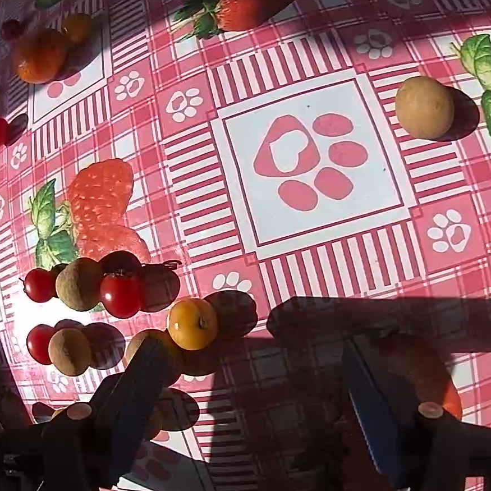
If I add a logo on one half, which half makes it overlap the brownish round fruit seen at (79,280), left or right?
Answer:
left
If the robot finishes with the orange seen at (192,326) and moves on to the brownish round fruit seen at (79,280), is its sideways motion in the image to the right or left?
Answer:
left
